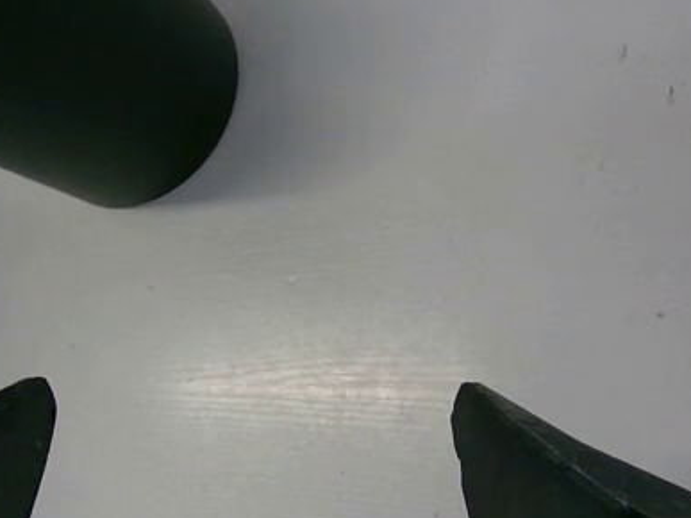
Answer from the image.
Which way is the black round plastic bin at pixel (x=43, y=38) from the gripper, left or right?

Left

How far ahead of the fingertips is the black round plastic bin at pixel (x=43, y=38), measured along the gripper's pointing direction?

0.234 m

